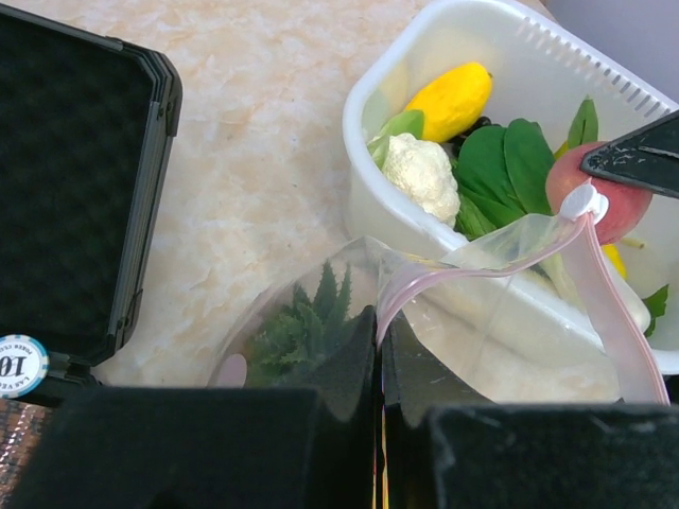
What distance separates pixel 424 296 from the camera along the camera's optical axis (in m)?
0.45

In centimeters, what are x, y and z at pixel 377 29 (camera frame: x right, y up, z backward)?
(5.0, 29.4, -59.4)

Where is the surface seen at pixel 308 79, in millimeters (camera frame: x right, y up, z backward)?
(-35, 203, -536)

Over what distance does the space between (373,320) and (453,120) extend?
0.39 meters

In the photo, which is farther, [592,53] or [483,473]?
[592,53]

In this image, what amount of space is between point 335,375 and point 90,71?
28.7 cm

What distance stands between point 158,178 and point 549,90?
1.290 ft

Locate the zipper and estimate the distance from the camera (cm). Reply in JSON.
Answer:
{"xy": [584, 202], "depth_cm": 17.0}

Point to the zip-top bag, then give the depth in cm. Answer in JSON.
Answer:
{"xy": [488, 319], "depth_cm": 40.8}

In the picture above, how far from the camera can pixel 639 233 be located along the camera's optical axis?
18.57 inches

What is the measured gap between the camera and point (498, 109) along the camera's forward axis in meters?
0.51

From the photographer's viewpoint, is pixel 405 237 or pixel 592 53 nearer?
pixel 405 237

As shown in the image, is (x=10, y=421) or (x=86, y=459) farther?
(x=10, y=421)

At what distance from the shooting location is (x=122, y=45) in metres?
0.28

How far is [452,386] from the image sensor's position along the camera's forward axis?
0.270 ft

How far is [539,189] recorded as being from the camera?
39.8 cm

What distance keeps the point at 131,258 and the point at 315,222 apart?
7.55 inches

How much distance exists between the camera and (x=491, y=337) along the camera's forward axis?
0.45 metres

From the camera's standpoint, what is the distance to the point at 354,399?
74 millimetres
